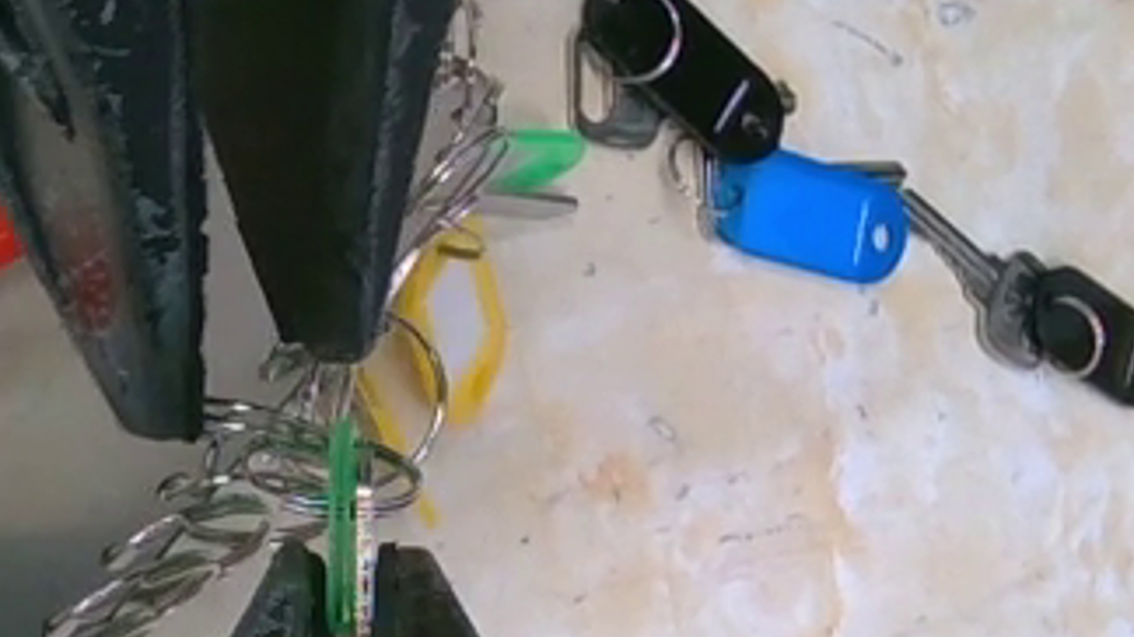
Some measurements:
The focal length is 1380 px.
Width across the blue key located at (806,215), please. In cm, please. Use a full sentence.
The blue key located at (806,215) is approximately 2.2 cm in width.

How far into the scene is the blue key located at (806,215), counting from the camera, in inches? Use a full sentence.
From where the picture was taken, the blue key located at (806,215) is about 10.9 in away.

